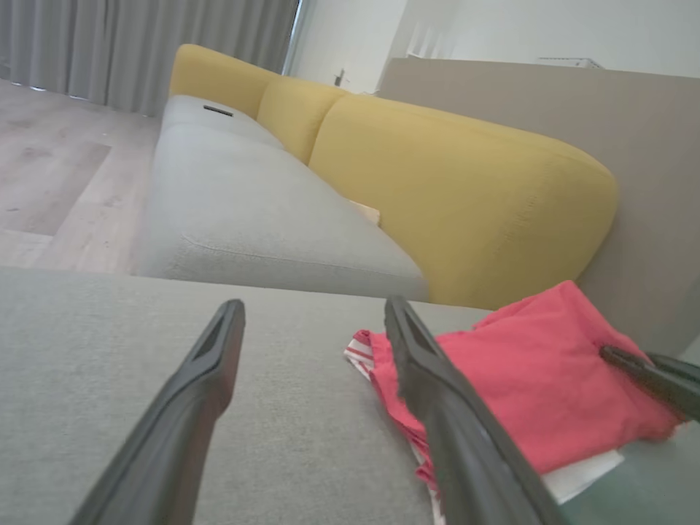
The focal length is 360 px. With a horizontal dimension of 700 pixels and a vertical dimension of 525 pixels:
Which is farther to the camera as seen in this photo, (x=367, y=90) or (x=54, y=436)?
(x=367, y=90)

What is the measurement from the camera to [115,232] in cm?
111.5

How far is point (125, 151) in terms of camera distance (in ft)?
6.395

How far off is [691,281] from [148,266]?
100.5 centimetres

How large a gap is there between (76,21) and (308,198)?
10.559ft

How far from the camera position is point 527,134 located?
0.823 m

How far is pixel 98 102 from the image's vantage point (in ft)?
9.509

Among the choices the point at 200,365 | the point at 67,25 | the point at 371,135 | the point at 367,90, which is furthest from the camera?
the point at 67,25

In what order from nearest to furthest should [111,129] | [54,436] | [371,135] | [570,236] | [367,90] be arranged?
[54,436] → [570,236] → [371,135] → [367,90] → [111,129]

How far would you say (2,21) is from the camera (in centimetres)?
238.9

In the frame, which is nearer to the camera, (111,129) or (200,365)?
(200,365)

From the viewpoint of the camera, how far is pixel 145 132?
8.310 ft

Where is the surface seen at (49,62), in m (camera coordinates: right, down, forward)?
(-2.435, -1.642, 2.627)

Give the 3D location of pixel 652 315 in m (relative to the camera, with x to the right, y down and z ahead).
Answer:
(0.616, 0.109, 0.767)

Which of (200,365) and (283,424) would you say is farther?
(283,424)

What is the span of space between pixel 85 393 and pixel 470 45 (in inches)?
79.66

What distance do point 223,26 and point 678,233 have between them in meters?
3.554

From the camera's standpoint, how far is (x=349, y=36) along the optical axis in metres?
2.229

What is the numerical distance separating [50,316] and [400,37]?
1.963m

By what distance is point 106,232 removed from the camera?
1.094 meters

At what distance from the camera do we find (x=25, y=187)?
3.790ft

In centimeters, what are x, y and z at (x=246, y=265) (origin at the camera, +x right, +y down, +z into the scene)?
(-17.0, 0.5, 57.3)

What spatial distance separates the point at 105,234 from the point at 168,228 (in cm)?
70.6
